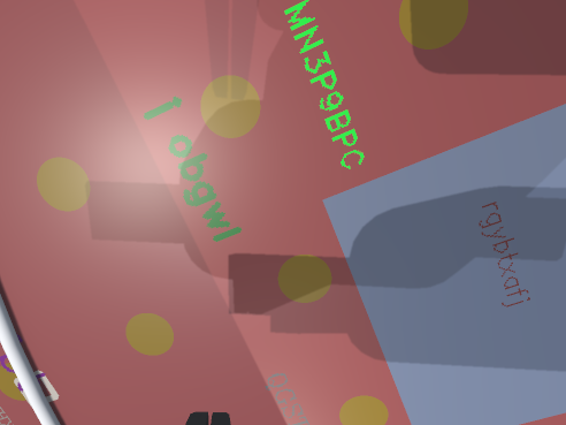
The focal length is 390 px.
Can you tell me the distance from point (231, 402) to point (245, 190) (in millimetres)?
80

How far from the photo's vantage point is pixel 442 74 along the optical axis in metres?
0.110

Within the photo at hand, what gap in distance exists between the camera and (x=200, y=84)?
11.0 centimetres

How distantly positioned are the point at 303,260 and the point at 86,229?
0.071 m

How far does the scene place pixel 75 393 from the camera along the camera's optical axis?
5.50 inches

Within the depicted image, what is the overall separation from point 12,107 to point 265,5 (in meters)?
0.080

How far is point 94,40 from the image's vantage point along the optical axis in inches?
4.20

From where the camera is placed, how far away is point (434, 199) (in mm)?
120

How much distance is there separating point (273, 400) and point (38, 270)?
9.4 centimetres

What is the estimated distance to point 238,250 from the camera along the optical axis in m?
0.124

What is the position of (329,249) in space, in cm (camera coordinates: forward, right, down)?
(12.4, 1.4, 1.2)

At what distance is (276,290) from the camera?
5.04 inches

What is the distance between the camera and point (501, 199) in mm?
120

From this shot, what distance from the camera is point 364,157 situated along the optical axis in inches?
4.58

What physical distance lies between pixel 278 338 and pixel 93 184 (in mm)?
79

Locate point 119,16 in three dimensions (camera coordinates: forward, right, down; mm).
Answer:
(105, -45, -53)

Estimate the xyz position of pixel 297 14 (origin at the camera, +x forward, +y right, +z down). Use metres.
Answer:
(0.106, 0.003, -0.052)
